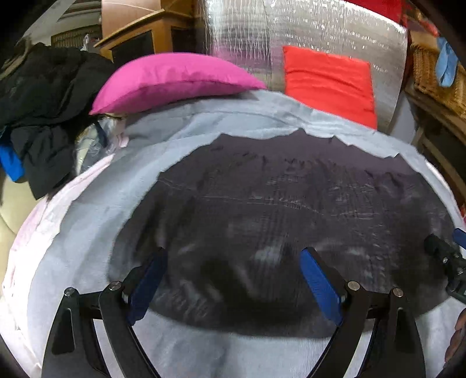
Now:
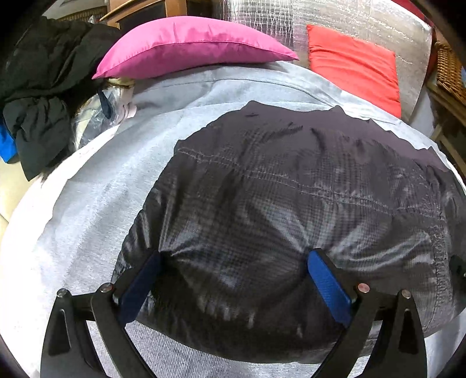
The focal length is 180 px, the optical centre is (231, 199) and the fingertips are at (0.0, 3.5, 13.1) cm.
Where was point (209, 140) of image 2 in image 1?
[182, 173]
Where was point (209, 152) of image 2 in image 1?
[182, 183]
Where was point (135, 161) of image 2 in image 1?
[128, 188]
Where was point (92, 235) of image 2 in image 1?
[97, 245]
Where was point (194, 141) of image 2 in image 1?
[171, 173]
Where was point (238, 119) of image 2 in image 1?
[206, 154]
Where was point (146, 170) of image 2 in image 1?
[136, 195]
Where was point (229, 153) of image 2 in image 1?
[197, 182]
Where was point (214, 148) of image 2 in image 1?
[186, 179]
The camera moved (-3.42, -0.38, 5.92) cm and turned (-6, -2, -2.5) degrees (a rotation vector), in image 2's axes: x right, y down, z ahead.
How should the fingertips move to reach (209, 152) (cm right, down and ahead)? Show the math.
Same point in image 1: (182, 183)
Lens distortion: too large to triangulate
Estimated depth ~ 14.9 cm
Right of the camera = (x - centre x) * depth / focal length = (209 - 231) * 14.9 / 180 = -1.8 cm
Down from the camera = (y - centre y) * depth / focal length = (152 - 199) * 14.9 / 180 = -3.9 cm
From the fingertips = (right, down, depth) - fingertips = (-1.8, -3.9, 14.9) - (0.0, 3.5, 13.1) = (-1.8, -7.4, 1.8) cm
Between the fingers? no
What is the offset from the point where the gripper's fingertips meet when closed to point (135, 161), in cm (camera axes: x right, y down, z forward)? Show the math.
Same point in image 1: (128, 188)
Lens distortion: too large to triangulate
Estimated depth ~ 22.3 cm
Right of the camera ~ -13.5 cm
Down from the camera ~ -5.4 cm
From the fingertips = (right, down, depth) - fingertips = (-13.5, -5.4, 22.3) - (0.0, 3.5, 13.1) = (-13.5, -8.9, 9.2) cm
Between the fingers? no
